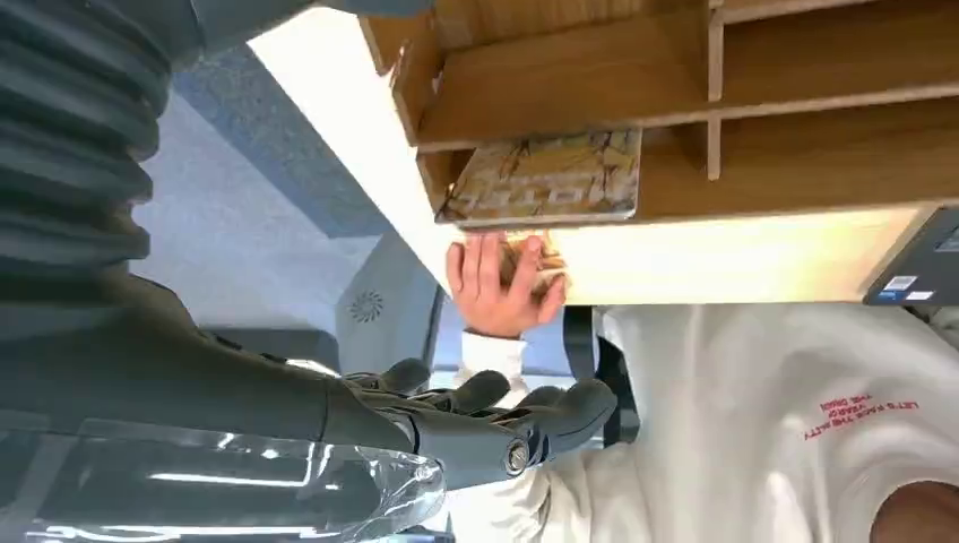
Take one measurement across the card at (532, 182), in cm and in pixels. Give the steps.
Physical size ≈ 5.6 cm
Opposite edges: (448, 190), (638, 173)
Size in the image = √((638 − 448)² + (190 − 173)²) = 191 px
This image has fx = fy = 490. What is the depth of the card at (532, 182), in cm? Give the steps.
Distance from the camera = focal length × physical size ÷ size in the image = 490 × 5.6 ÷ 191 = 14.4 cm
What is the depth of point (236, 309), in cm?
266.4
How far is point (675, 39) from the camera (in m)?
0.168
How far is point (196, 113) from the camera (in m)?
1.381
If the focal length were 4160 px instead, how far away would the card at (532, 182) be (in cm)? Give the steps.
Distance from the camera = focal length × physical size ÷ size in the image = 4160 × 5.6 ÷ 191 = 122.0 cm
